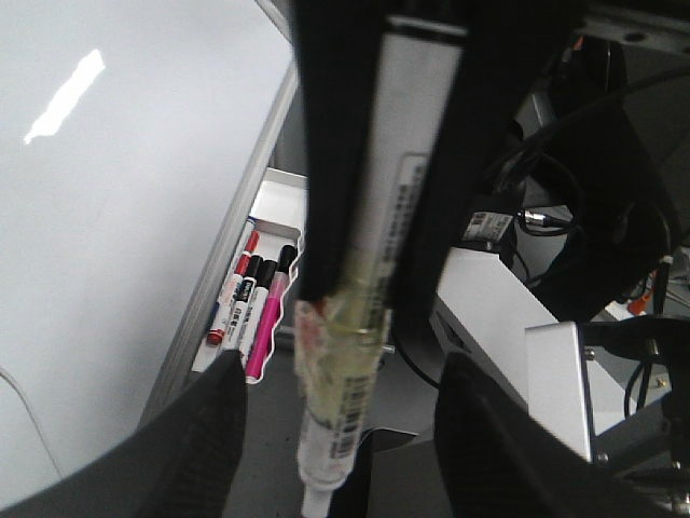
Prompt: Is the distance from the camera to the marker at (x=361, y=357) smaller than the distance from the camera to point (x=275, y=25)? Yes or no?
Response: yes

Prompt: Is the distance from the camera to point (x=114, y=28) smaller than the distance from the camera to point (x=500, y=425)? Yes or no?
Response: no

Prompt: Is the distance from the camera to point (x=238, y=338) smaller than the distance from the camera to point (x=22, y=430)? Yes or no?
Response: no

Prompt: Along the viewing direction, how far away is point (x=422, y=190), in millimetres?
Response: Depth: 99 millimeters.

